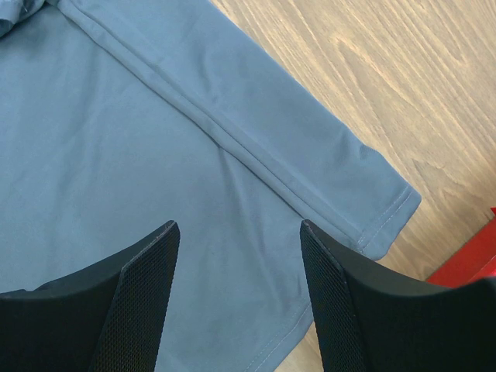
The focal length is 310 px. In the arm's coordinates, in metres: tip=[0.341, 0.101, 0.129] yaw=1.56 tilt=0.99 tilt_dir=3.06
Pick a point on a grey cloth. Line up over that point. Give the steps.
Grey cloth: at (147, 115)
Where the gripper would land: (229, 225)
Error right in the image ≈ -0.071 m
Error up in the image ≈ 0.094 m
Image right, in the arm's axes = (cos(yaw), sin(yaw)) = (cos(1.56), sin(1.56)) = (0.011, 1.000)
Image up, in the arm's axes = (-sin(yaw), cos(yaw)) = (-1.000, 0.011)
Move = error right · image right + error up · image up = -0.071 · (0.011, 1.000) + 0.094 · (-1.000, 0.011) = (-0.095, -0.070) m
Target = tip + move = (0.341, 0.101) + (-0.095, -0.070) = (0.246, 0.031) m
Length of the move = √((-0.095)² + (-0.070)²) = 0.118 m
Already lined up (within 0.02 m)? 0.118 ≥ 0.02, so no
